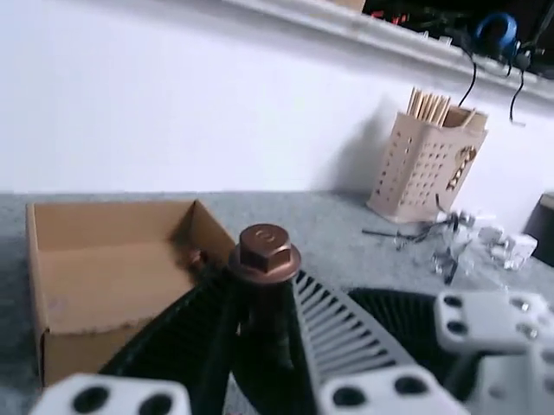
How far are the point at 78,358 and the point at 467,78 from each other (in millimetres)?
715

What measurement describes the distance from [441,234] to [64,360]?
0.520 meters

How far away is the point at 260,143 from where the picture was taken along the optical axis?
1.788 feet

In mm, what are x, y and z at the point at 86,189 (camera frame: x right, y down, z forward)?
(-223, -21, 458)

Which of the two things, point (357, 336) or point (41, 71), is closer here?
point (357, 336)

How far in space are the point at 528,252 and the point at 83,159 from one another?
2.001 feet

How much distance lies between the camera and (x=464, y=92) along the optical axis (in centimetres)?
69.8

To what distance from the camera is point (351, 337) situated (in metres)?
0.092

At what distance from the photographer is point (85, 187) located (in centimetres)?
45.6

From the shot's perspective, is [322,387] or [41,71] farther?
[41,71]

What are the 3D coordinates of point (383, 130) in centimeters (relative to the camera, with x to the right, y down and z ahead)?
(17.5, -12.9, 64.9)

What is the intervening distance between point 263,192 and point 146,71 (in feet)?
0.772

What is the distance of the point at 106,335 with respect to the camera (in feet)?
0.737

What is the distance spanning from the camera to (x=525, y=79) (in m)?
0.717

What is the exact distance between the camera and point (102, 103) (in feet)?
1.376

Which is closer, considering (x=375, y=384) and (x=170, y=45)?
(x=375, y=384)

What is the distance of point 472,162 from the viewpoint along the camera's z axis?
61.9 centimetres
